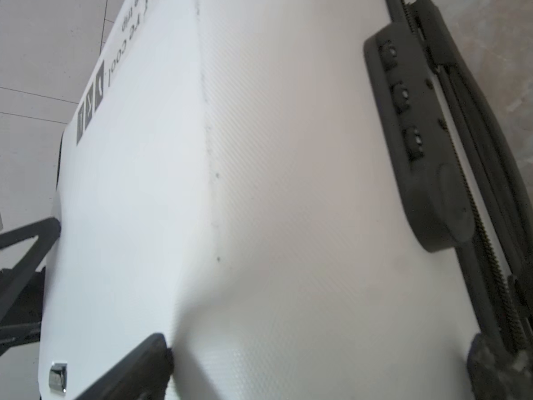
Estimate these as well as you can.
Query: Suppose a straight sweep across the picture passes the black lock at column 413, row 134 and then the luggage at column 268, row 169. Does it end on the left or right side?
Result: left
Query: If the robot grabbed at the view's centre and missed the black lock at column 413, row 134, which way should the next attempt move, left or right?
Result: right
